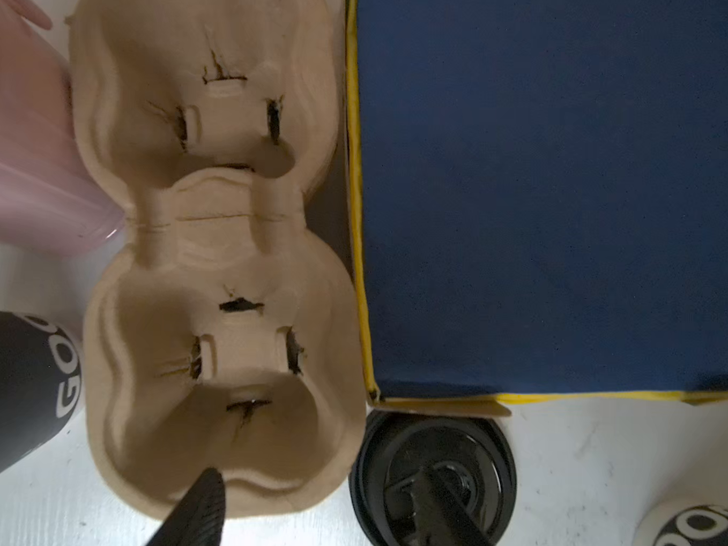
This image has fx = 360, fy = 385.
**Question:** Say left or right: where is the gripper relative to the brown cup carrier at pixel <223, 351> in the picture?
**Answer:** Right

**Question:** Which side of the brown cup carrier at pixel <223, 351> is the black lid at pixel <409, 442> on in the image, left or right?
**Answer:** Right

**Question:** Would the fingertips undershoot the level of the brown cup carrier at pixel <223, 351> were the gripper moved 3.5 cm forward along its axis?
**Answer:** Yes

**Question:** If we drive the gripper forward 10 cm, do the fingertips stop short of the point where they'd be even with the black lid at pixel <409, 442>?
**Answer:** No

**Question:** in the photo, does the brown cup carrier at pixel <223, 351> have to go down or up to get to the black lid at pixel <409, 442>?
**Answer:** Down

